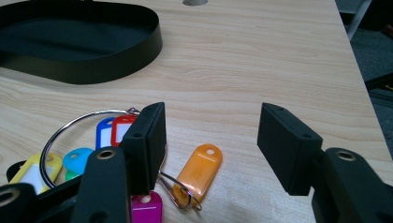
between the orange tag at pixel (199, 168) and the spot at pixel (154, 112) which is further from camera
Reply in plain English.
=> Of the orange tag at pixel (199, 168) and the spot at pixel (154, 112), the more distant from the viewpoint is the orange tag at pixel (199, 168).
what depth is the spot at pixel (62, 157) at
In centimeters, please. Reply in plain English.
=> The spot at pixel (62, 157) lies at roughly 15.6 cm from the camera.
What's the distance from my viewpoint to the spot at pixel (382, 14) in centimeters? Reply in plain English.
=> The distance between the lens and the spot at pixel (382, 14) is 156.8 cm.
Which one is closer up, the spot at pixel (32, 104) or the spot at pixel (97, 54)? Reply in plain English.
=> In this photo, of the spot at pixel (32, 104) and the spot at pixel (97, 54), the one closer to the camera is the spot at pixel (32, 104).
